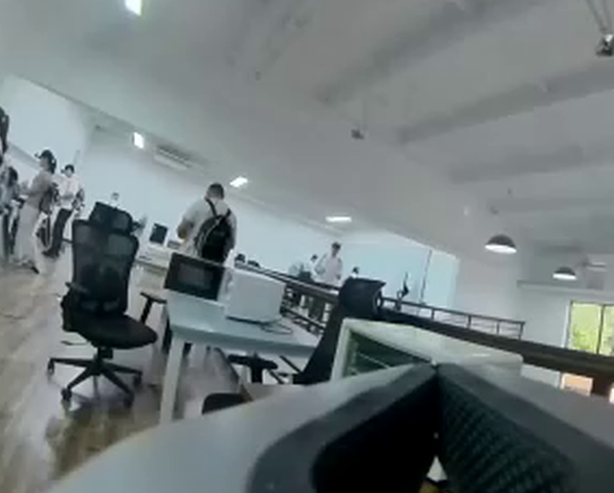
I want to know how far the point at (267, 144) is from the camera. (Unit: m) Number only. 4.44
I want to know how far the point at (387, 68) is from the camera. (Unit: m) Number only. 3.22
I want to know how far the point at (545, 157) is from the camera. (Unit: m) Number only. 3.67
I want to know how far the point at (196, 270) is from the camera. (Unit: m) Number only. 2.15
I want to know how far the point at (289, 224) is from the camera. (Unit: m) Number only. 6.32
I want to know how far the point at (591, 233) is from the camera. (Unit: m) Number only. 4.43
